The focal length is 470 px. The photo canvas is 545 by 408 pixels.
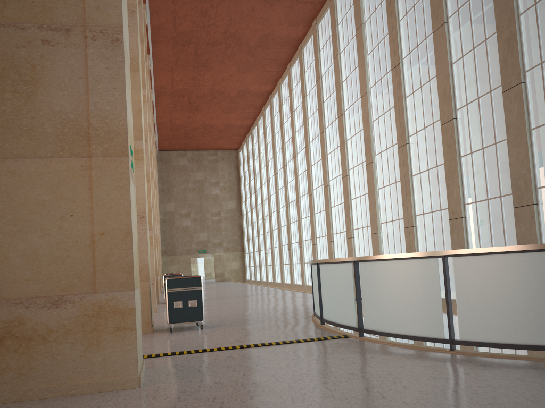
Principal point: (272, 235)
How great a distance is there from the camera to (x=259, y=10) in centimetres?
2885

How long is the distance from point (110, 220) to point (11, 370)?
2520 mm

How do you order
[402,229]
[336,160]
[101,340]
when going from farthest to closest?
[336,160]
[402,229]
[101,340]

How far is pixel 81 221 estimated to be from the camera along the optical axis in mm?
7091

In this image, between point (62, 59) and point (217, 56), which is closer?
point (62, 59)

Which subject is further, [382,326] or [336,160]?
[336,160]

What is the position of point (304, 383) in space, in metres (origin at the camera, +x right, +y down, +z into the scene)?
(0.46, 2.11, 6.69)

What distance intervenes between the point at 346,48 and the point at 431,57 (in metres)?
8.91

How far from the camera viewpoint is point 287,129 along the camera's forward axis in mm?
38624

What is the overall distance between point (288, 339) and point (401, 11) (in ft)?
52.5

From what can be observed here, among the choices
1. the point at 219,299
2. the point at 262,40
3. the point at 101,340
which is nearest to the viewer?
the point at 101,340

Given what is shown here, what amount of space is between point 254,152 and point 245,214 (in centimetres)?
1040

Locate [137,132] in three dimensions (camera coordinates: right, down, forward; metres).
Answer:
(-3.96, -3.02, 13.82)

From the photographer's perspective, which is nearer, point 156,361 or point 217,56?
point 156,361

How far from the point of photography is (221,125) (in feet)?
169

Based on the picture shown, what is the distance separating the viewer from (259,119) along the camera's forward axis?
4882 centimetres

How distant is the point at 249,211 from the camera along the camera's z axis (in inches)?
2260

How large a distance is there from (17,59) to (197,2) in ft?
76.4

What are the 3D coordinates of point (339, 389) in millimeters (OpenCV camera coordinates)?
(893, 2058, 6247)

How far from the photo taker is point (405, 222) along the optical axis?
795 inches

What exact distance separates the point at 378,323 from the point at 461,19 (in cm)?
1203

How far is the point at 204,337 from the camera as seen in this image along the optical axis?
38.7 feet

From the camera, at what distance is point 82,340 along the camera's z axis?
6941 mm
